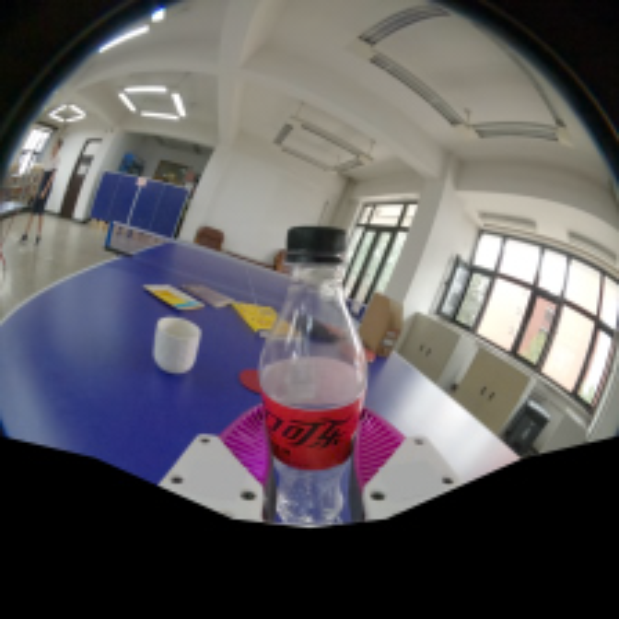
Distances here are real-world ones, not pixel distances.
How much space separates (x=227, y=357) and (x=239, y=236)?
626.6 centimetres

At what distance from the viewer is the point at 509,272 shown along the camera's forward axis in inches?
120.11

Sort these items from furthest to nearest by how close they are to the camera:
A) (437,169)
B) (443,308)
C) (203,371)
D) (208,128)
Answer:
(208,128) > (443,308) > (437,169) > (203,371)

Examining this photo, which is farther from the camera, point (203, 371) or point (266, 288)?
point (266, 288)

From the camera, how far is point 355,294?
5.53 meters

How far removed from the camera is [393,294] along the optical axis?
139.42 inches

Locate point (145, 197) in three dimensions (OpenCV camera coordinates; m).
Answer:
(-4.388, -2.961, 4.768)

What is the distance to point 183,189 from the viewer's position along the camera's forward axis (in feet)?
16.70

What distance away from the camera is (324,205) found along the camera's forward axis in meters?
6.66

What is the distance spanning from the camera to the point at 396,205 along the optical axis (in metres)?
4.95

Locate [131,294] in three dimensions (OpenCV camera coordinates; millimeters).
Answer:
(-585, -47, 630)

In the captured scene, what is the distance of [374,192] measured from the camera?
5352 mm

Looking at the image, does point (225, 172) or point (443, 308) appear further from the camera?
point (225, 172)

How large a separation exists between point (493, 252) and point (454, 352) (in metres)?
2.29

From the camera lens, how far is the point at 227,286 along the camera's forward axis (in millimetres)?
1240

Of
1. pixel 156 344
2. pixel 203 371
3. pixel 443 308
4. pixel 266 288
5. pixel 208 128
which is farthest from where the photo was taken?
pixel 208 128

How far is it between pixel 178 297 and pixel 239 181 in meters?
6.14

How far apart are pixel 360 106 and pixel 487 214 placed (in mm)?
2745

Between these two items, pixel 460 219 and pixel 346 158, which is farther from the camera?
pixel 346 158

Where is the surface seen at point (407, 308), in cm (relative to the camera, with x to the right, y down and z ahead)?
(145.2, -1.0, 339.6)

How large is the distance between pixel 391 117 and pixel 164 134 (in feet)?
19.72

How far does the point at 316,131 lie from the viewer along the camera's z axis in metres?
3.36

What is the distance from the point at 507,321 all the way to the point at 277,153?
6.73 metres
